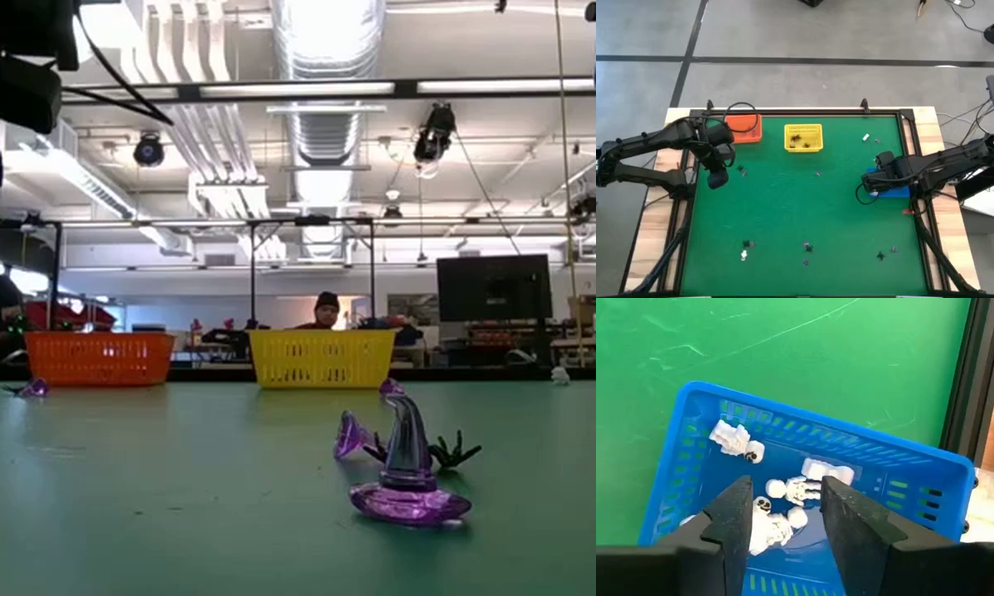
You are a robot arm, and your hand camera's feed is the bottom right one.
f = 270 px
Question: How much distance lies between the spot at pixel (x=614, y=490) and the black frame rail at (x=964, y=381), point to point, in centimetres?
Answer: around 25.0 centimetres

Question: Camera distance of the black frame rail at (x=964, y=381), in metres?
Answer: around 0.205 metres

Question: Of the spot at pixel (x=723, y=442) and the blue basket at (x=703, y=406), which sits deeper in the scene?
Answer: the spot at pixel (x=723, y=442)

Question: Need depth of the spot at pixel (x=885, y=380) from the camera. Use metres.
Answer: around 0.200 metres

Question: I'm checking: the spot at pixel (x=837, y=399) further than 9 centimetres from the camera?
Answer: yes

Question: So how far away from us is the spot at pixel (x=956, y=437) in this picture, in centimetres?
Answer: around 19.8 centimetres

